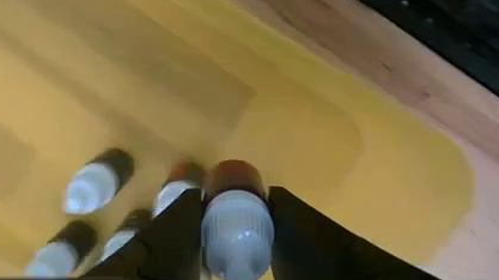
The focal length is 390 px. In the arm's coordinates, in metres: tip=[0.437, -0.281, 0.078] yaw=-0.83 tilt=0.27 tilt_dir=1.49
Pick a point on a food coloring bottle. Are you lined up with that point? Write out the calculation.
Food coloring bottle: pixel (235, 225)
Spot straight below the gripper: (238, 207)
Offset right in the image ~ 0.002 m
Offset up in the image ~ 0.005 m, after correcting for the viewing angle (in raw pixels, the point is below the landing spot)
Image right, in the arm's axes = (cos(yaw), sin(yaw)) = (cos(-0.83), sin(-0.83)) = (0.675, -0.738)
Image up, in the arm's axes = (-sin(yaw), cos(yaw)) = (0.738, 0.675)
Move = offset right * image right + offset up * image up = 0.002 * (0.675, -0.738) + 0.005 * (0.738, 0.675) = (0.005, 0.002) m
Target = tip + move = (0.437, -0.281) + (0.005, 0.002) = (0.442, -0.279) m
Distance to move = sqrt(0.005**2 + 0.002**2) = 0.005 m
Lined up (within 0.02 m)? 0.005 < 0.02, so yes
